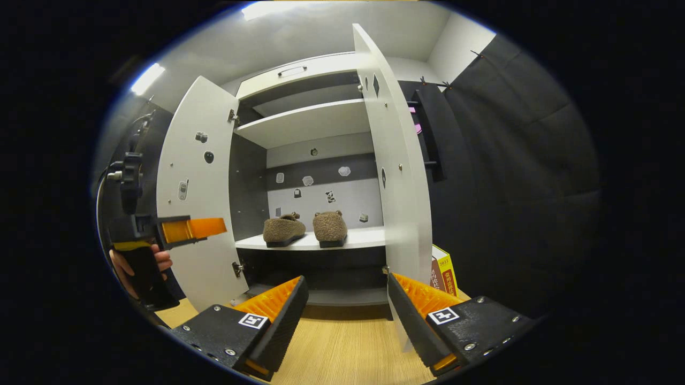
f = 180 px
Is distance camera to the surface at column 360, row 126 smaller than 800 mm? Yes or no?
Answer: yes
how about the book at column 444, row 270, is it farther than 900 mm from the camera
Yes or no?
Answer: no
hey which is further back, the surface at column 394, row 85 or the surface at column 465, row 153
Answer: surface at column 465, row 153
What's the distance between the book at column 444, row 270 and the surface at column 360, row 126? [millimeters] Just the number.
Answer: 651
